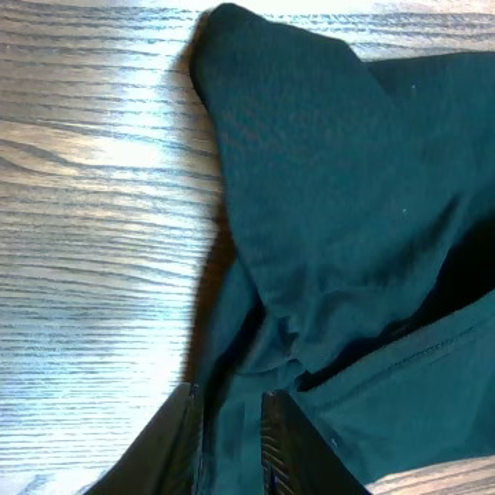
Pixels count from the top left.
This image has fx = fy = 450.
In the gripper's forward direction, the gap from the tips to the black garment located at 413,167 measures 11.4 centimetres.
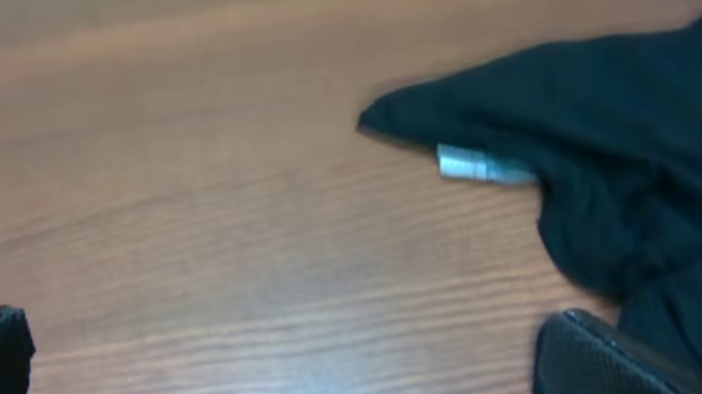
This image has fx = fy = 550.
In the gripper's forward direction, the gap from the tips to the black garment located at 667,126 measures 31.8 centimetres.
